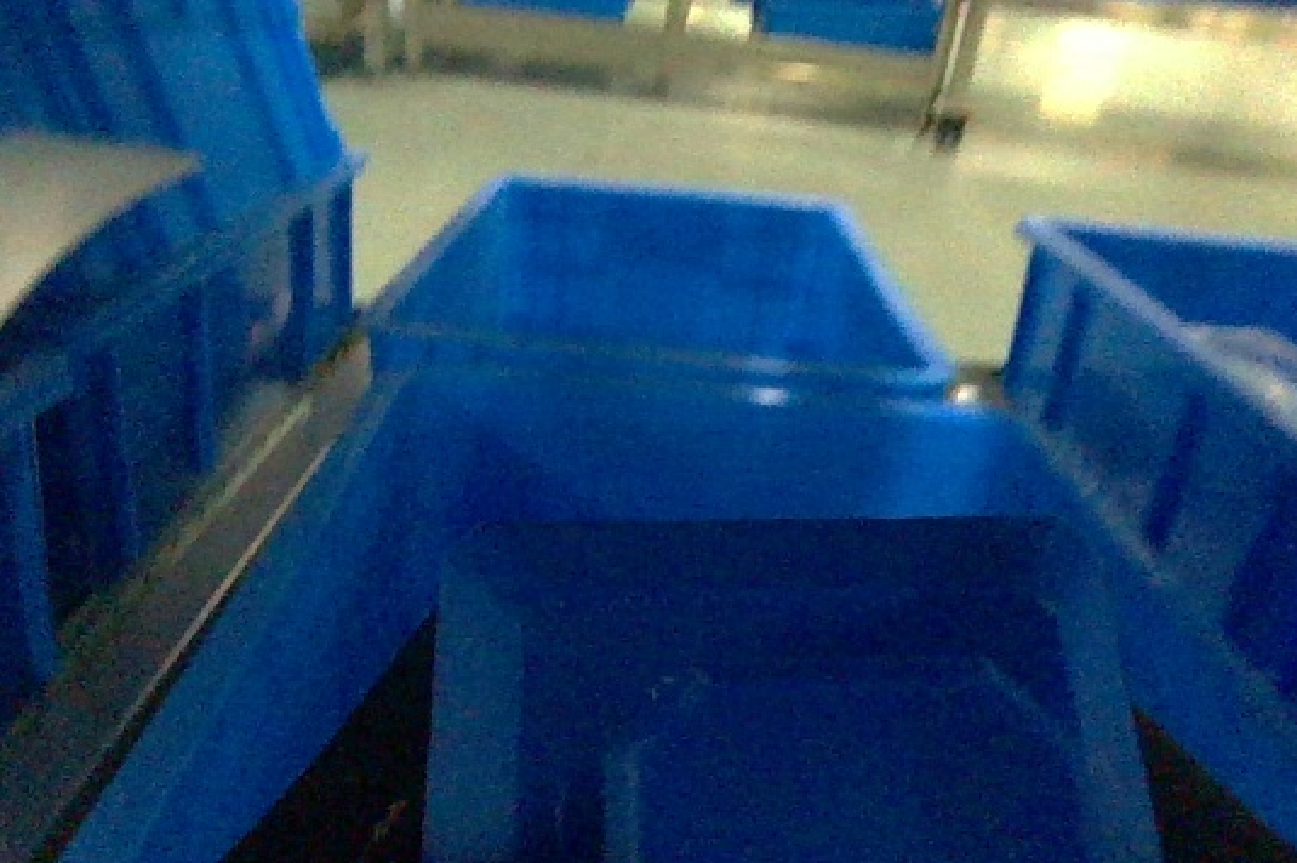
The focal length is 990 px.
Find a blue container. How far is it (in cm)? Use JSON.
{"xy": [551, 272], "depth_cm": 92.1}
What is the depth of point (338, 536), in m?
0.369
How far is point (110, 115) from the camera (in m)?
0.547
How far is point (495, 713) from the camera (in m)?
0.061
